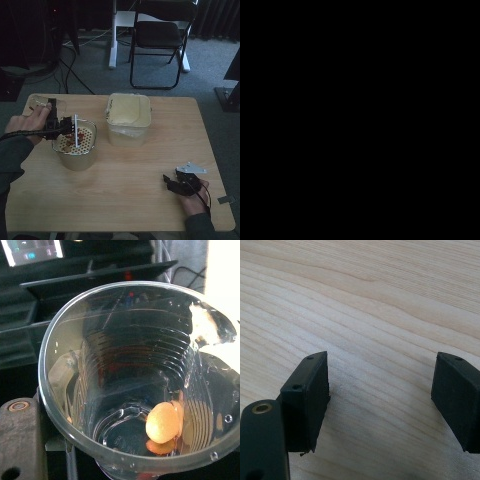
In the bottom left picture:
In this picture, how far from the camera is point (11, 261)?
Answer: 167 centimetres.
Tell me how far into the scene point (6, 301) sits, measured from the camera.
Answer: 190 centimetres.
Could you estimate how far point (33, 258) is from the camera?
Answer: 169 centimetres.
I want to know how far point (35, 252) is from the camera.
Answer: 167 centimetres.
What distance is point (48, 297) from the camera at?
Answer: 183 centimetres.
